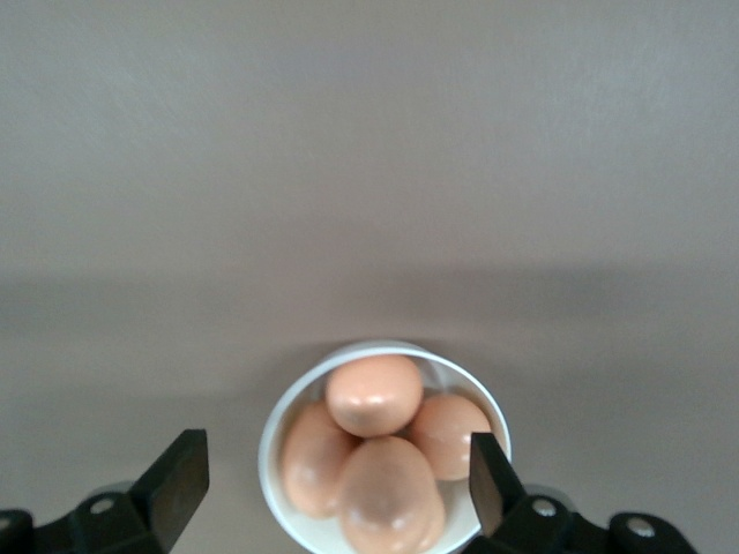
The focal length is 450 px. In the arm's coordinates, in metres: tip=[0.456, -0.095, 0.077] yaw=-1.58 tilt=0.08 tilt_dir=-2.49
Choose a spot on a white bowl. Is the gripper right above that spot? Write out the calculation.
White bowl: at (319, 536)
Spot straight below the gripper: (343, 395)
Offset right in the image ≈ -0.013 m
Offset up in the image ≈ -0.077 m
Image right, in the arm's axes = (cos(yaw), sin(yaw)) = (cos(-1.58), sin(-1.58)) = (-0.009, -1.000)
Image up, in the arm's axes = (-sin(yaw), cos(yaw)) = (1.000, -0.009)
Move = offset right × image right + offset up × image up = -0.013 × (-0.009, -1.000) + (-0.077) × (1.000, -0.009) = (-0.077, 0.014) m
New position = tip + move = (0.456, -0.095) + (-0.077, 0.014) = (0.379, -0.081) m
Length of the move = √((-0.077)² + 0.014²) = 0.078 m
Lined up (within 0.02 m)? 0.078 ≥ 0.02, so no
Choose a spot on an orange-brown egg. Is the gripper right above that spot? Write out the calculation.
Orange-brown egg: at (388, 493)
Spot straight below the gripper: (343, 395)
Offset right in the image ≈ 0.018 m
Offset up in the image ≈ -0.033 m
Image right, in the arm's axes = (cos(yaw), sin(yaw)) = (cos(-1.58), sin(-1.58)) = (-0.009, -1.000)
Image up, in the arm's axes = (-sin(yaw), cos(yaw)) = (1.000, -0.009)
Move = offset right × image right + offset up × image up = 0.018 × (-0.009, -1.000) + (-0.033) × (1.000, -0.009) = (-0.033, -0.018) m
New position = tip + move = (0.456, -0.095) + (-0.033, -0.018) = (0.423, -0.113) m
Length of the move = √((-0.033)² + (-0.018)²) = 0.038 m
Lined up (within 0.02 m)? 0.038 ≥ 0.02, so no
